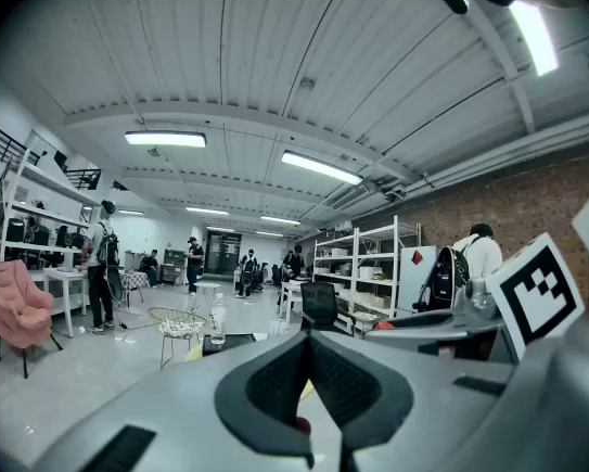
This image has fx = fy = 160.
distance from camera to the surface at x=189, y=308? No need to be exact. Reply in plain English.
The surface at x=189, y=308 sits about 3.0 m away.
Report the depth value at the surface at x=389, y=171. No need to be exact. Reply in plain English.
I'd say 2.2 m.
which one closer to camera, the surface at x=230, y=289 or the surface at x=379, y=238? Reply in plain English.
I'd say the surface at x=379, y=238.
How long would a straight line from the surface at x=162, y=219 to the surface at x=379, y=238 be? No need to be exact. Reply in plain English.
6.4 m
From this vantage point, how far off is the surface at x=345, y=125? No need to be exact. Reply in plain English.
Depth: 1.8 m.
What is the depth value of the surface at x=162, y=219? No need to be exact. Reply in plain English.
The depth is 4.8 m.
